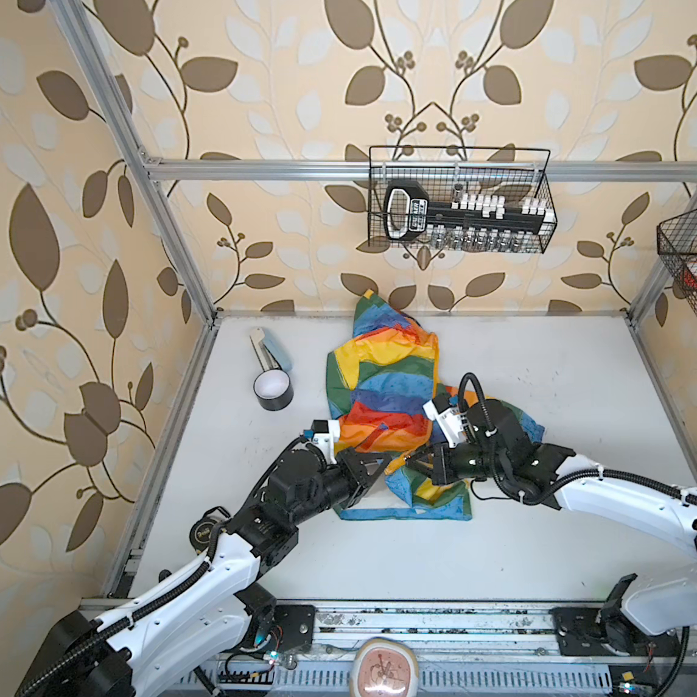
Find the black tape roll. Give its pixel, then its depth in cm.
(273, 388), 107.7 cm
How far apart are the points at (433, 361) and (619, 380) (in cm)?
46.0
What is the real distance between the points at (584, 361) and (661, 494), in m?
0.67
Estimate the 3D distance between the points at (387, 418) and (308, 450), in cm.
34.8
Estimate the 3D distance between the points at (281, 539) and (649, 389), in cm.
91.9
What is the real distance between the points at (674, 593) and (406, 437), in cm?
52.4
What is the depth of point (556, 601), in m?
0.79
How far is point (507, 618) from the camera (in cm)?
77.2
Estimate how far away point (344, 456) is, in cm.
70.2
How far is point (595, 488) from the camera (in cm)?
55.1
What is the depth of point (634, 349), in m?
1.16
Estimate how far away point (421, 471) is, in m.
0.78
